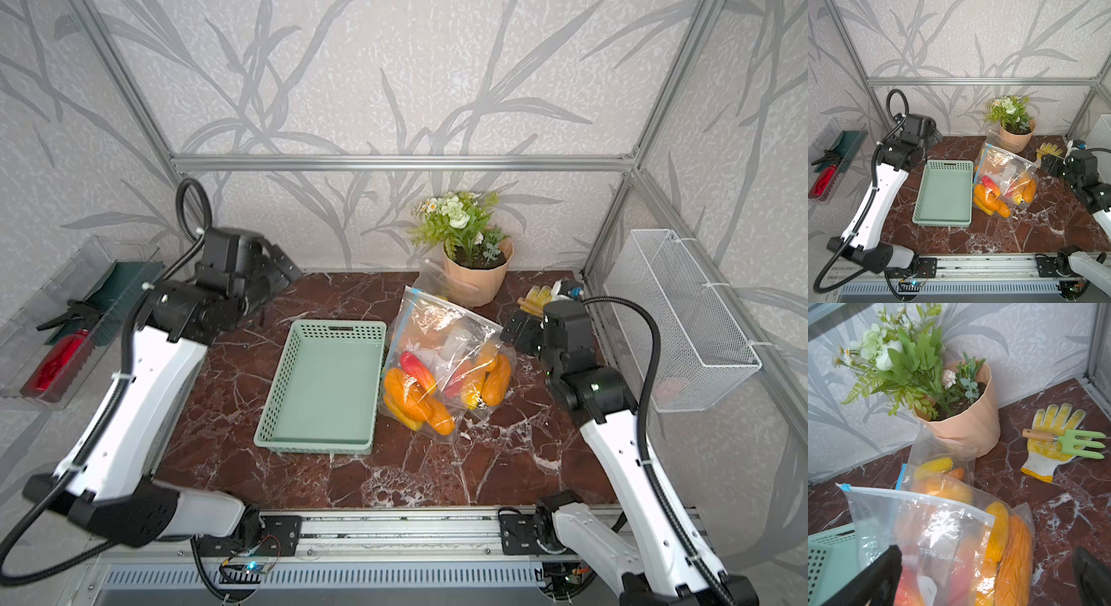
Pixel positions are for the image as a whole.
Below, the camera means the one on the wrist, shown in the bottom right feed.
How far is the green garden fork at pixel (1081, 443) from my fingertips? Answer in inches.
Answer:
16
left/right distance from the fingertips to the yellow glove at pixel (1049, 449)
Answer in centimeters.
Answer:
right 16
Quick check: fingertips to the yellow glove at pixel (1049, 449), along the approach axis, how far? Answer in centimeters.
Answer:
33
